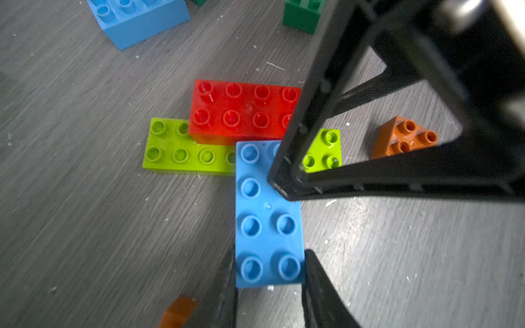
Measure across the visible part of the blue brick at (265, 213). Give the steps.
Real span ~ 3.0 cm
Edge pixels: (235, 214), (300, 213)
Apparent span = sqrt((300 - 235)**2 + (214 - 213)**2) = 65 px
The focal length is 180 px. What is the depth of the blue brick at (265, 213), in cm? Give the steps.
Depth = focal length * real span / apparent span = 180 * 3.0 / 65 = 8.3 cm
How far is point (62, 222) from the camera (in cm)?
11.8
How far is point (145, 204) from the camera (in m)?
0.12
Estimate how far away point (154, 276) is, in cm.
11.5
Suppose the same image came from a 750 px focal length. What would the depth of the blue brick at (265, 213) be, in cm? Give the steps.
Depth = focal length * real span / apparent span = 750 * 3.0 / 65 = 34.6 cm
